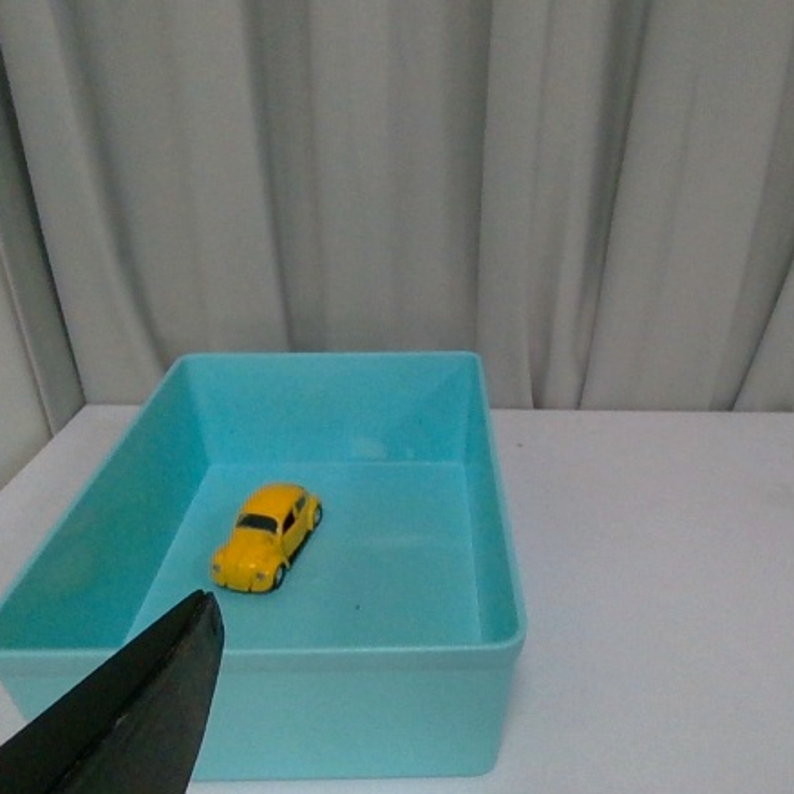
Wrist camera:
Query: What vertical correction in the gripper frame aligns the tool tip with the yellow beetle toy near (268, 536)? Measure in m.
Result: down: 0.210 metres
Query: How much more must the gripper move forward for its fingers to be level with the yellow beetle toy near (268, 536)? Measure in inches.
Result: ~11.5 inches
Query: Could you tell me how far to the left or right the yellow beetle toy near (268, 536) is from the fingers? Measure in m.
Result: left: 0.115 metres
